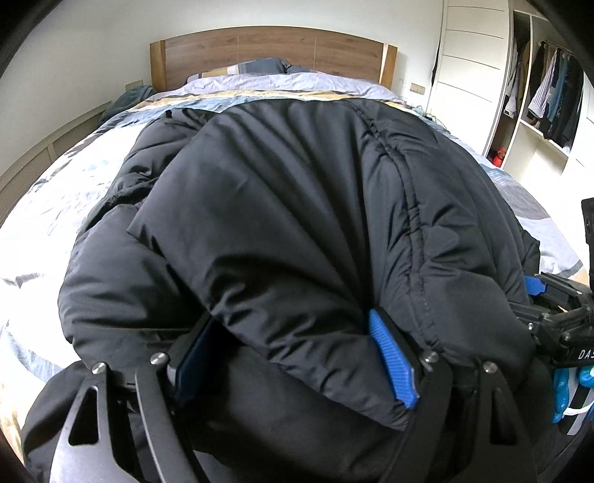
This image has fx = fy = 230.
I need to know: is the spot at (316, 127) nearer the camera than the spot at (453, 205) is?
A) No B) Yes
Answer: A) No
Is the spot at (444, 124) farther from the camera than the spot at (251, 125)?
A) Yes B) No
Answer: A) Yes
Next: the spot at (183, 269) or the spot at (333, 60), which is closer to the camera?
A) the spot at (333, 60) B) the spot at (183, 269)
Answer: B) the spot at (183, 269)
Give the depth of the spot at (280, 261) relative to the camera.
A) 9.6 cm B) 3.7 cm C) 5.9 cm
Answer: A) 9.6 cm
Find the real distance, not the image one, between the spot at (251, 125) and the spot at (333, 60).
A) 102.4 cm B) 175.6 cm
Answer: B) 175.6 cm
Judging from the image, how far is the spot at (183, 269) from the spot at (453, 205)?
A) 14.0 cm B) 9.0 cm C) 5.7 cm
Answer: A) 14.0 cm
